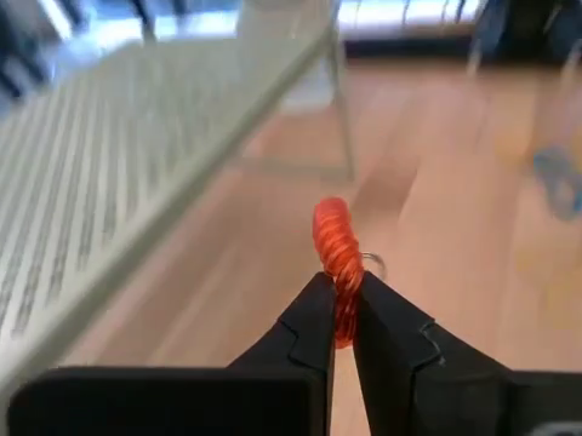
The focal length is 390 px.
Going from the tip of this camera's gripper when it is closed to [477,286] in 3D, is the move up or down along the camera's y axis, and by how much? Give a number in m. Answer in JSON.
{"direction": "down", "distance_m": 0.031}

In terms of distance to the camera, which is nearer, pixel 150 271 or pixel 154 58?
pixel 154 58

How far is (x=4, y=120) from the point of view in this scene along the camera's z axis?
1.035 ft

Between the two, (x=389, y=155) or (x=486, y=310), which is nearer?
(x=486, y=310)

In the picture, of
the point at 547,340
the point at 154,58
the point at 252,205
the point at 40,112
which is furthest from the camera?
the point at 252,205

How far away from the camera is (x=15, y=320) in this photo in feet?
0.51

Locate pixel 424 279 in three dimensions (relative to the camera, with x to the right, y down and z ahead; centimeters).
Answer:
(10.4, 4.7, 29.9)

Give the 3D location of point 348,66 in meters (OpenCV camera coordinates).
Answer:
(0.087, -0.228, 0.586)

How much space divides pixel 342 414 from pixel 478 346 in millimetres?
100

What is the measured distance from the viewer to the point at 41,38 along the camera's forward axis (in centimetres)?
364.1

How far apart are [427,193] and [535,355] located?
0.549 ft

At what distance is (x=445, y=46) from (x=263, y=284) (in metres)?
0.42

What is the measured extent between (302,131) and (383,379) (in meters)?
0.44

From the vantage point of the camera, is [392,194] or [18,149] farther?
[392,194]

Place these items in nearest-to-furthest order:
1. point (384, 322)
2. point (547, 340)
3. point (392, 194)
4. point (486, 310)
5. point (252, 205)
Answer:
point (384, 322) → point (547, 340) → point (486, 310) → point (392, 194) → point (252, 205)

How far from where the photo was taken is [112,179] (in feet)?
0.70

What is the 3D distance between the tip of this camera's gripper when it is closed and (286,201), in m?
0.29

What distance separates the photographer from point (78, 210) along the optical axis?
20.0 cm

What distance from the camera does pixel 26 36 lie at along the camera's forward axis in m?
3.53

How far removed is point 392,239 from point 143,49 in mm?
282

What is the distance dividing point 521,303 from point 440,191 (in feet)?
0.42

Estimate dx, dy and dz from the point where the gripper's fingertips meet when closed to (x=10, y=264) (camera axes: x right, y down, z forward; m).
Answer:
(-0.141, 0.001, 0.072)

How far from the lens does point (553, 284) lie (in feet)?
0.89

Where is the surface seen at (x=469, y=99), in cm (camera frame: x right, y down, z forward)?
(21.1, -13.9, 45.4)

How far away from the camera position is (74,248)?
0.583ft

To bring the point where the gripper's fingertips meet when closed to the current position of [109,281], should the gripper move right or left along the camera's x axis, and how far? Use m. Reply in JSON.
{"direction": "left", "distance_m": 0.088}

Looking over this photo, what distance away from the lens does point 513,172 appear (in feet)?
1.17
